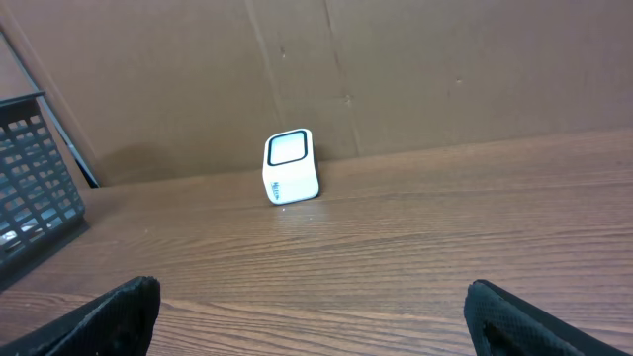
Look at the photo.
Before I pick it up, is the small white boxy scanner wider than 21 cm? (Y/N)
N
